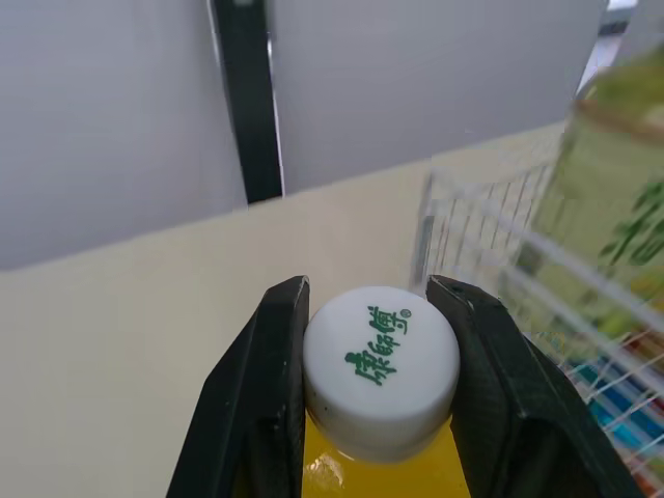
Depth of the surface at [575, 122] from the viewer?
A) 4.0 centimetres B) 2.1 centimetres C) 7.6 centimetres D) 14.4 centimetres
D) 14.4 centimetres
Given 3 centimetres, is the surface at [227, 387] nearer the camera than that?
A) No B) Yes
A) No
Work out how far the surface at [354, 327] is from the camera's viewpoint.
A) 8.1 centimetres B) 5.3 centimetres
A) 8.1 centimetres
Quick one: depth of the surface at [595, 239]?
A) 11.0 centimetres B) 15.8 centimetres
B) 15.8 centimetres
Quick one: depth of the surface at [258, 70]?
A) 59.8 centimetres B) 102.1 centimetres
A) 59.8 centimetres
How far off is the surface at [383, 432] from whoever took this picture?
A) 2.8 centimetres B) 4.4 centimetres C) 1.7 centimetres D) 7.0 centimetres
D) 7.0 centimetres
